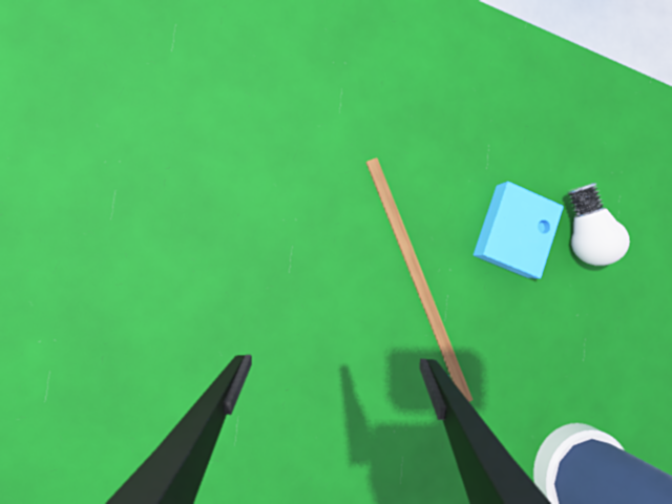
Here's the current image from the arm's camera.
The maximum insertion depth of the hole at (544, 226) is 8 millimetres.
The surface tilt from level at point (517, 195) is 0 deg.
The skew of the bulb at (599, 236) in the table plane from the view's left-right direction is 70 deg.
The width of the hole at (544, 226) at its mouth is 13 millimetres.
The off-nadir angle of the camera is 10 deg.
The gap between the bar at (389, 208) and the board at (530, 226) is 55 millimetres.
